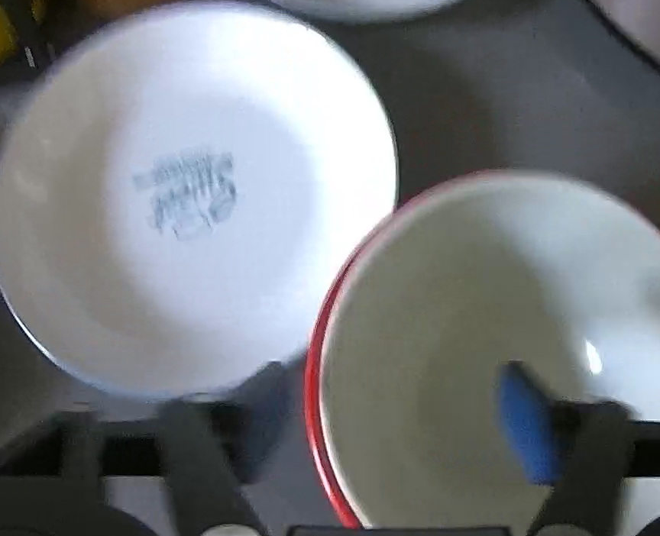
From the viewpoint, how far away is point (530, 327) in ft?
0.737

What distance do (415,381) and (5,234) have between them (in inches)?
8.13

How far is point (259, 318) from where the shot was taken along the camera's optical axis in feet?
0.867

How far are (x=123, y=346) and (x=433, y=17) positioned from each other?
0.266 metres

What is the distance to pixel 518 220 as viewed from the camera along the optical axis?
0.654ft

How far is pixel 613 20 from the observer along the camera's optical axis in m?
0.304

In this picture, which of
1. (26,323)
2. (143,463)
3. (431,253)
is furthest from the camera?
(26,323)

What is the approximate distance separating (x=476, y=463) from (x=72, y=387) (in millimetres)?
196

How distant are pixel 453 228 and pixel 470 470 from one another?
0.325ft

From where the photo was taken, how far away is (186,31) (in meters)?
0.286

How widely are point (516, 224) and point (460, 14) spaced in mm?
199

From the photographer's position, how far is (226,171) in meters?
0.289

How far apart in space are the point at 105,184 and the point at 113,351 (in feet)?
0.305

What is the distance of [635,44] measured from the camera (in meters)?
0.303

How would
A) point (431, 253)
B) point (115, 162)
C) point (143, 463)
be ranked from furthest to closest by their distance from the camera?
point (115, 162), point (431, 253), point (143, 463)

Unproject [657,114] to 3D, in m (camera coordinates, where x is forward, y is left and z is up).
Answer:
(0.316, -0.213, 0.100)

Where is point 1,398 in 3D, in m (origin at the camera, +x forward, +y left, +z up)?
(0.259, 0.175, -0.070)

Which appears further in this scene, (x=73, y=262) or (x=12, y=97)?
(x=12, y=97)

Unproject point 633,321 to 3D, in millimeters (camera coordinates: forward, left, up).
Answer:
(205, -122, -23)

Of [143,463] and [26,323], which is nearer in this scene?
[143,463]

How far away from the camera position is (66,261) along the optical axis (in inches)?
10.45

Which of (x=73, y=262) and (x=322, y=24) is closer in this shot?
(x=73, y=262)

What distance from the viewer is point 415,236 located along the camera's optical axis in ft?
0.629
